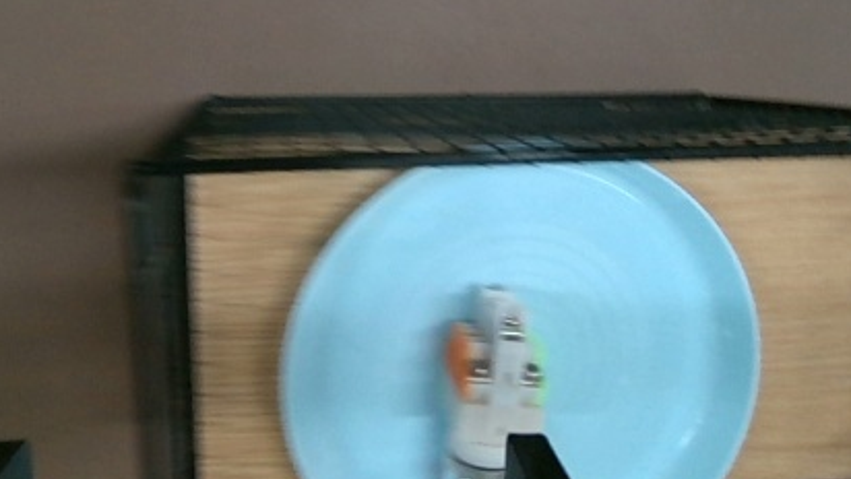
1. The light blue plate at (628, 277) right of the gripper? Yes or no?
Yes
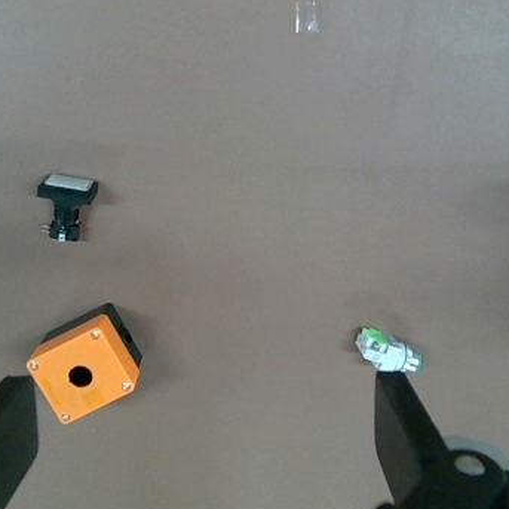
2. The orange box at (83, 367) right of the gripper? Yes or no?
No
